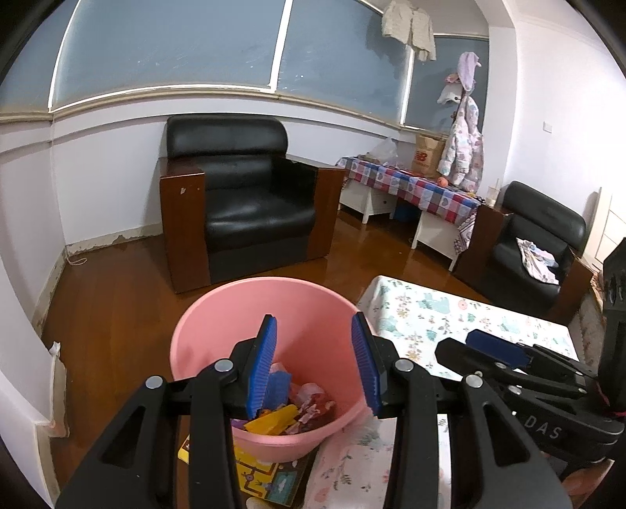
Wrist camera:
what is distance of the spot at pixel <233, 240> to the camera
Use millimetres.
It's roughly 983mm from the lens.

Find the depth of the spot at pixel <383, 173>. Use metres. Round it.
Estimated at 1.76m.

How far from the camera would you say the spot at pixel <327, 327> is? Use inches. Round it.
Somewhere near 13in.

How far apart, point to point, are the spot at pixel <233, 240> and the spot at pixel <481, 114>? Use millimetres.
My estimate is 2181mm.

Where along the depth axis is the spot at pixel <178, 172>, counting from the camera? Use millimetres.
787mm.

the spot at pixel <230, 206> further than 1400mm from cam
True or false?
False.

